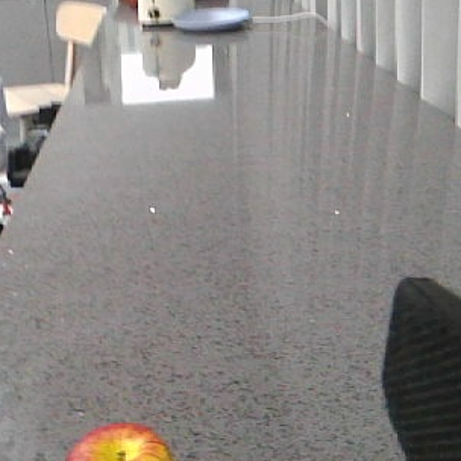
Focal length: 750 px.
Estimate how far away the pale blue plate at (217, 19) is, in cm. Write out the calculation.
True size: about 22.4 cm
Endpoints: (173, 19), (247, 19)
Size in pixels = 247 - 173 = 74 px
Distance = focal length * true size / size in pixels = 750 * 22.4 / 74 = 227.0 cm
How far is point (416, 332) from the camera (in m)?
0.112
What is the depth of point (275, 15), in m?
2.324
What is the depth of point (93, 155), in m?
1.163
